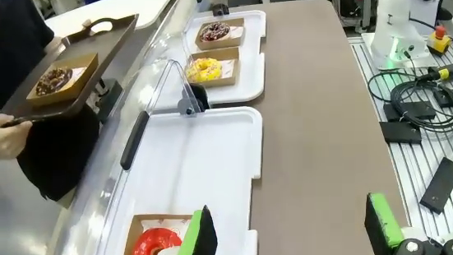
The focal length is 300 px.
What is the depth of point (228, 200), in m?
0.50
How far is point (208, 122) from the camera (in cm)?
63.3
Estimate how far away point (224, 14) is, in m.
0.96
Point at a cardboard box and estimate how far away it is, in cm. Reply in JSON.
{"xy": [233, 39], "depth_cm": 83.8}
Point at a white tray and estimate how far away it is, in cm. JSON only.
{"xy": [196, 160], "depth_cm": 57.1}
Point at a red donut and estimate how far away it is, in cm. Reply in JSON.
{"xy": [158, 238], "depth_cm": 43.0}
